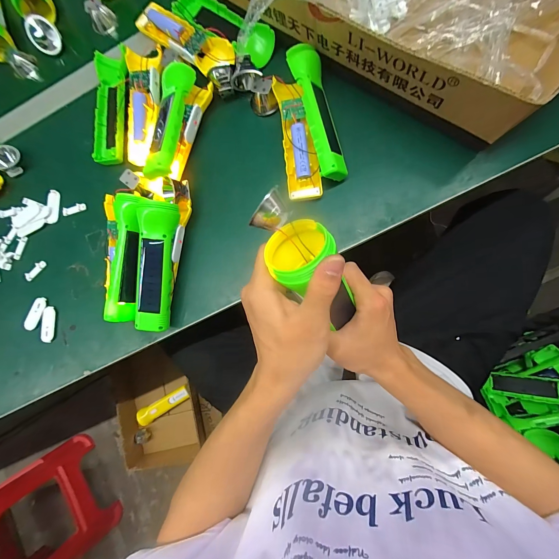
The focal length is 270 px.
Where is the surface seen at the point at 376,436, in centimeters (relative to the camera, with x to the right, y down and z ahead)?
(10.5, 16.9, 28.7)

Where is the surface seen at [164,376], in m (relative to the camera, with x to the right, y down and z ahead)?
(-0.378, 0.318, 0.874)

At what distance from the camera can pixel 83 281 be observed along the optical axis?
0.390 meters

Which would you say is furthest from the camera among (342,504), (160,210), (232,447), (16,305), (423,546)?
(16,305)

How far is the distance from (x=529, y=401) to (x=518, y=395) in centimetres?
1.7

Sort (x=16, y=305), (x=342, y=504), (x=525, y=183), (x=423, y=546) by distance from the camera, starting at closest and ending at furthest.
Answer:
(x=423, y=546), (x=342, y=504), (x=16, y=305), (x=525, y=183)

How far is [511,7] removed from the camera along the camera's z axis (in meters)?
0.285

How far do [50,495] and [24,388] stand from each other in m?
1.399

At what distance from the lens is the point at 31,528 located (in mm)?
1205

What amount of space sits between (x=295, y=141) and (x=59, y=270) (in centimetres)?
38.5

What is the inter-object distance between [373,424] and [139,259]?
34.4 cm

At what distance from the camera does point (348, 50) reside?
0.304 m

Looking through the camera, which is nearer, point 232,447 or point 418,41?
point 232,447

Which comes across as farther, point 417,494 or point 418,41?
point 418,41

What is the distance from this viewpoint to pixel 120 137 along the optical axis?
38.4cm

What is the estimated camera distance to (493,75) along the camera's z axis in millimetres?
291

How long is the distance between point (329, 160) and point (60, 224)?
405 mm

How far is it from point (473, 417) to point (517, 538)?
93mm

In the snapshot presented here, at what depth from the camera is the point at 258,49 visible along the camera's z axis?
362mm

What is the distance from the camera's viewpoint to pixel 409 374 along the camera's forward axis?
0.865 feet

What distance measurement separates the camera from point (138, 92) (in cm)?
36.3

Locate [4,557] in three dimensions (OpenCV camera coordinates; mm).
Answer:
(-1114, 1125, 1081)

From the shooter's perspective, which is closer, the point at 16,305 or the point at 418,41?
the point at 418,41
